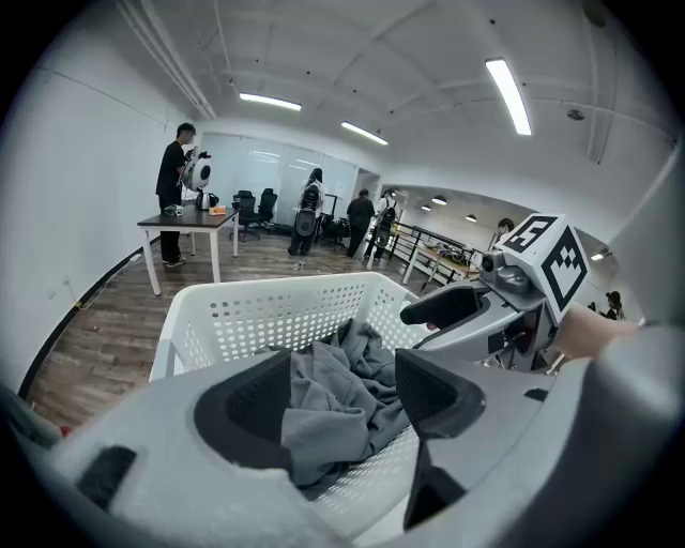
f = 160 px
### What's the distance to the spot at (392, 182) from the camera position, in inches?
185.3 inches.

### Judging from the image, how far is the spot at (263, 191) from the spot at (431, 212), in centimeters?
Looks like 505.2 centimeters.

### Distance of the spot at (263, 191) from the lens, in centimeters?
Roughly 369.1 centimeters.

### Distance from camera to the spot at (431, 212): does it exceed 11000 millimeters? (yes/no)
No

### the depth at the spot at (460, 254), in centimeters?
232.3 centimeters from the camera.

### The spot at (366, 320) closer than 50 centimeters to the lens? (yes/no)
Yes

